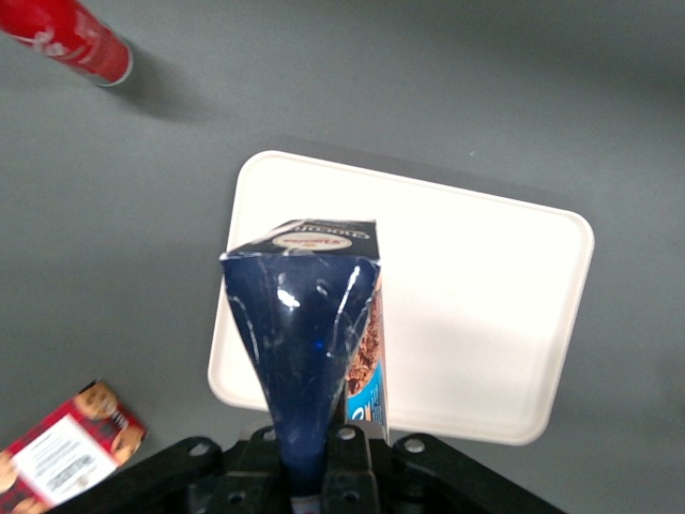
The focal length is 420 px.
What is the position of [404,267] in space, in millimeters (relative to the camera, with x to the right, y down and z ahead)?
(58, 4, 410)

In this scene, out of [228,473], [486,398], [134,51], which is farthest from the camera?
[486,398]

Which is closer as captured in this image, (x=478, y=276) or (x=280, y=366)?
(x=280, y=366)

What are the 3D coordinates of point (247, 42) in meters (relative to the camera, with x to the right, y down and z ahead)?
(-0.088, -0.199, 0.373)

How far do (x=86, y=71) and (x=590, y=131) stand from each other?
1.515ft

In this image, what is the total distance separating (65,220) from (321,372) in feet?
1.24

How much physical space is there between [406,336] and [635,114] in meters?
0.32

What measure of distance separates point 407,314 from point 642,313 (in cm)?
26.0

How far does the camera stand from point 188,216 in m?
0.39

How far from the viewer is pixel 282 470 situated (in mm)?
102

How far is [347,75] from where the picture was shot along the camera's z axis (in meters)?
0.38

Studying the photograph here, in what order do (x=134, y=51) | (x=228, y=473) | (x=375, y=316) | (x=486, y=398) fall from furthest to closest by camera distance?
1. (x=486, y=398)
2. (x=134, y=51)
3. (x=375, y=316)
4. (x=228, y=473)

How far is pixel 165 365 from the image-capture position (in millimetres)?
403

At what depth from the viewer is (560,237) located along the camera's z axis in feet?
1.39

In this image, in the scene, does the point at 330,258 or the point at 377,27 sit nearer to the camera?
the point at 330,258

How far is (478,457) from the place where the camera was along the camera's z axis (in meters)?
0.45

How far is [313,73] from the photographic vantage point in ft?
1.25

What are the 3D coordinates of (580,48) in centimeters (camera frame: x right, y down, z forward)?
(22.9, -20.8, 40.1)

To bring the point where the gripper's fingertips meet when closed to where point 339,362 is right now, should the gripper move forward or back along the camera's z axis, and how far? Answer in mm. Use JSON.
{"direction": "back", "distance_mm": 58}

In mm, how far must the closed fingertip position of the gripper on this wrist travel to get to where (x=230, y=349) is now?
261

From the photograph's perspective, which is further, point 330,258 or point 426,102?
point 426,102

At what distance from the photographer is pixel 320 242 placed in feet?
0.42

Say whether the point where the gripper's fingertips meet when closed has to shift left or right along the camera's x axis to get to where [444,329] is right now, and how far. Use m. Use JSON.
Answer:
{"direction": "right", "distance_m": 0.114}

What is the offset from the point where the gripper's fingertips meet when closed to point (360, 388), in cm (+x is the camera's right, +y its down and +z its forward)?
(1.8, 0.0, 1.0)

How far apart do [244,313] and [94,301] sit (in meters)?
0.36

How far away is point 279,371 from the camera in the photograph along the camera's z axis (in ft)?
0.34

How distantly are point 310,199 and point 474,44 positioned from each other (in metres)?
0.21
